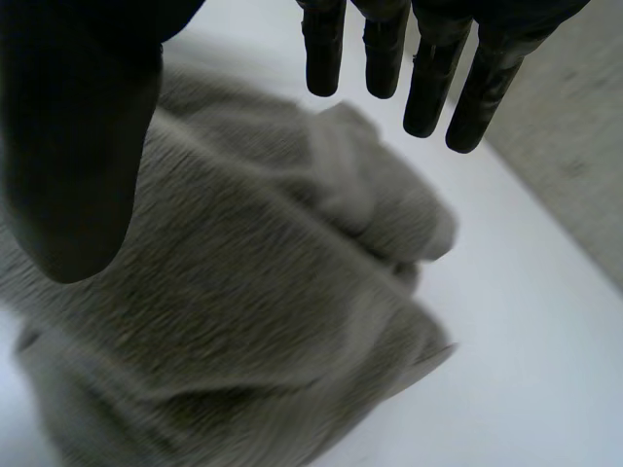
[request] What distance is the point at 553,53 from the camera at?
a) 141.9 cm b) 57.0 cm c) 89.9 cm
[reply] b) 57.0 cm
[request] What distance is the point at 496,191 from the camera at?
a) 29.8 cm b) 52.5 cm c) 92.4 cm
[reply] b) 52.5 cm
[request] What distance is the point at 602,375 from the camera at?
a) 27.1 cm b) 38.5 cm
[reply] b) 38.5 cm
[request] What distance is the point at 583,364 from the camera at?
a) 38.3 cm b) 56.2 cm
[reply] a) 38.3 cm
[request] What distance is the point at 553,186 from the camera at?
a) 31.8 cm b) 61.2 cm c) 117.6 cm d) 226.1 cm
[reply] b) 61.2 cm
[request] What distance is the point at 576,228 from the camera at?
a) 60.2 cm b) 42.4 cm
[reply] a) 60.2 cm
